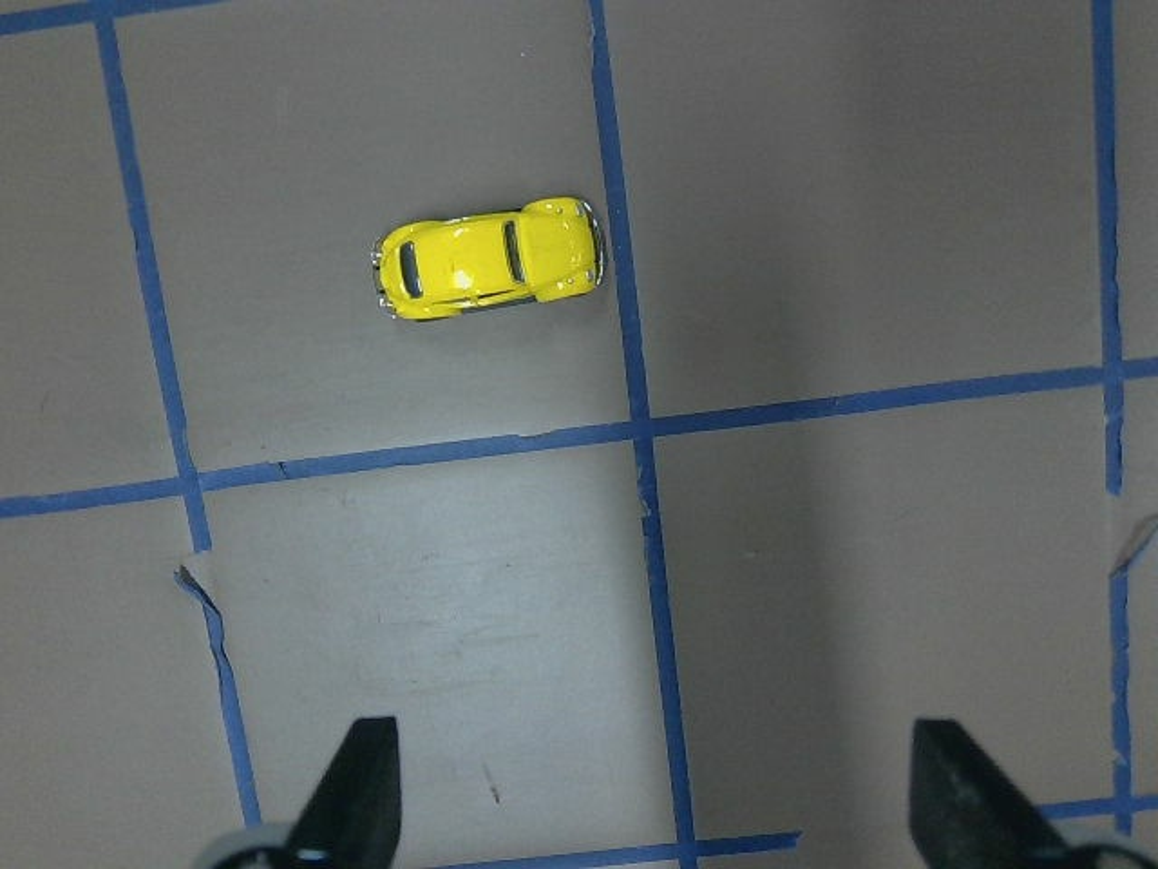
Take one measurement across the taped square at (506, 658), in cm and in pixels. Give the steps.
Real size: about 23.0 cm
Endpoints: (239, 688), (653, 642)
Size in the image = sqrt((653 - 239)^2 + (688 - 642)^2) = 417 px
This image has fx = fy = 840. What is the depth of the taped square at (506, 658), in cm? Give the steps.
Depth = focal length * real size / size in the image = 840 * 23.0 / 417 = 46.3 cm
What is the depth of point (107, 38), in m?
0.415
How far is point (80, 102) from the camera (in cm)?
41.9
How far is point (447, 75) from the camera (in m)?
0.415
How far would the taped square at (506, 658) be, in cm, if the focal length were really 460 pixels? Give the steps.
Depth = focal length * real size / size in the image = 460 * 23.0 / 417 = 25.4 cm
